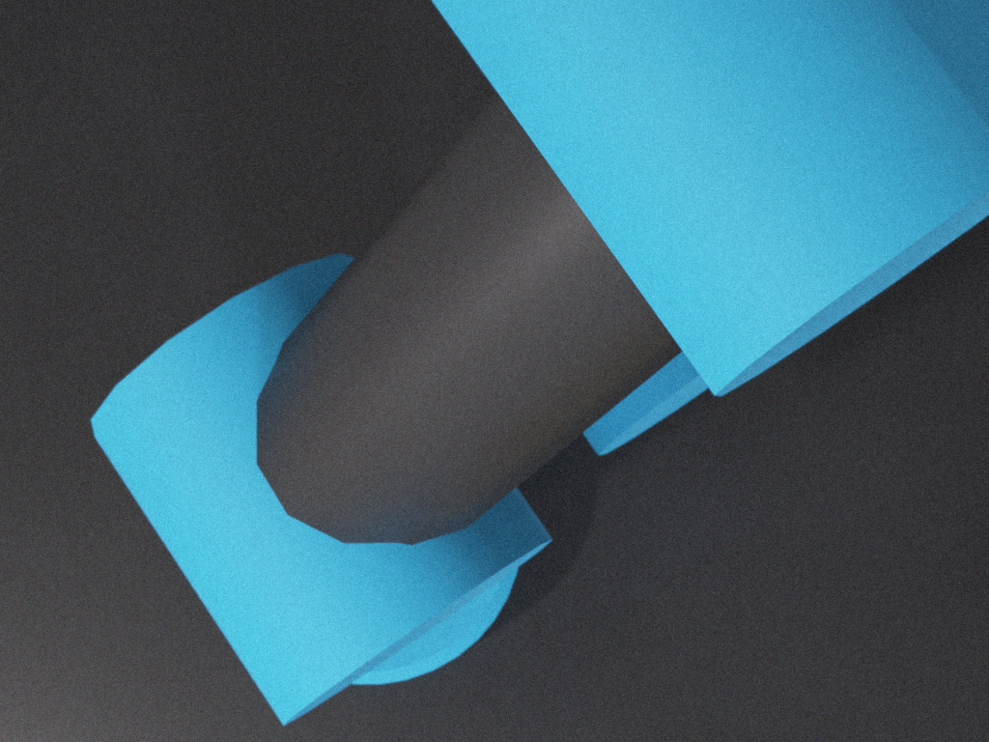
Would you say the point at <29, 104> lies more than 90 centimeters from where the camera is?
No.
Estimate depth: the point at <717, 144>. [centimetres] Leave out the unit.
23.8
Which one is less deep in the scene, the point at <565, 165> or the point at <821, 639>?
point at <565, 165>
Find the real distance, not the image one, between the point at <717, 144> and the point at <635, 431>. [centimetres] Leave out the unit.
22.5
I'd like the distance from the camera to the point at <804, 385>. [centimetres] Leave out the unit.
57.9
